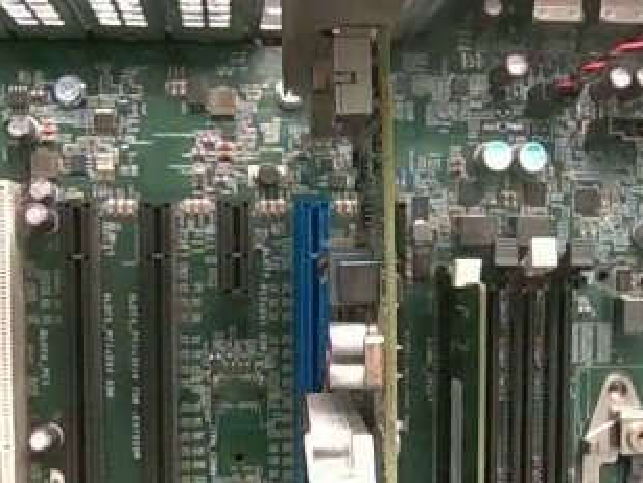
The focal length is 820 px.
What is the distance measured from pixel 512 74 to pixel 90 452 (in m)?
0.149

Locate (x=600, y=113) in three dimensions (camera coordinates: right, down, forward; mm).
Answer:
(78, -35, 234)

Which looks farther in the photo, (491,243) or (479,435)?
(491,243)

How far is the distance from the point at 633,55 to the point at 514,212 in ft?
0.176

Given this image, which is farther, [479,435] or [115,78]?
[115,78]

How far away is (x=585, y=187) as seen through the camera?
23.4 cm

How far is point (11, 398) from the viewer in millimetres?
203

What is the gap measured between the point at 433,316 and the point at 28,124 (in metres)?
0.118

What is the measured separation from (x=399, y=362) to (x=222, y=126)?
81 mm

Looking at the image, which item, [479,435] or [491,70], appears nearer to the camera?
[479,435]

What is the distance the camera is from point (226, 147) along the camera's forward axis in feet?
0.727

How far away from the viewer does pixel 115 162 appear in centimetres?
21.9

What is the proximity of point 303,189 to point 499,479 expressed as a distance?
98mm

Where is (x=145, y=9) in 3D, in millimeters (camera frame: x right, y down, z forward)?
(-41, -54, 194)

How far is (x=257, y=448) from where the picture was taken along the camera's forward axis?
0.730 feet

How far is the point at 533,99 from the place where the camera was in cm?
22.9

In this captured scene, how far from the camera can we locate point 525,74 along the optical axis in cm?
22.1

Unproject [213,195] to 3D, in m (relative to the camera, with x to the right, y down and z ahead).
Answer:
(-0.029, -0.012, 0.222)

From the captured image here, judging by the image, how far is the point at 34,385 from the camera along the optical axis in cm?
21.6

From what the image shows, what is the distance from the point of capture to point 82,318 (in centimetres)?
21.5

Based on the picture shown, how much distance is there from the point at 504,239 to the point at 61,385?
0.123 m
